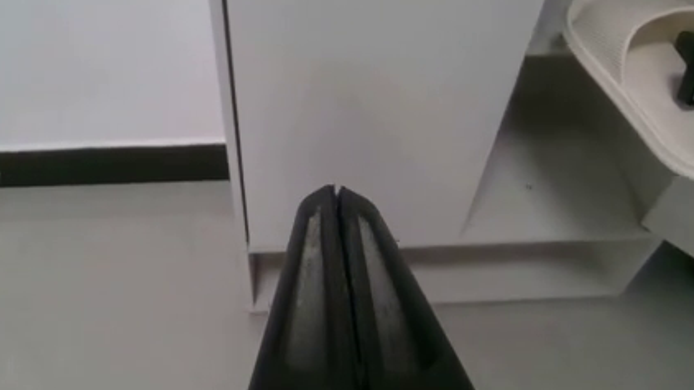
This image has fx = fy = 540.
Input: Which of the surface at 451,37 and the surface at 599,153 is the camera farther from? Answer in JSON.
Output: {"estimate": "surface at 599,153"}
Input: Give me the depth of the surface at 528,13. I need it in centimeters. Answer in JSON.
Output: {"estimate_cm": 39.3}
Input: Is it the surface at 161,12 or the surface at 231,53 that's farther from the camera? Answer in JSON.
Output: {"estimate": "surface at 161,12"}
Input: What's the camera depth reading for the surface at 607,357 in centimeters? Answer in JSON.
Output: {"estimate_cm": 65.0}
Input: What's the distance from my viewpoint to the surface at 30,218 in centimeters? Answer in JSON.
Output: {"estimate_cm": 68.0}
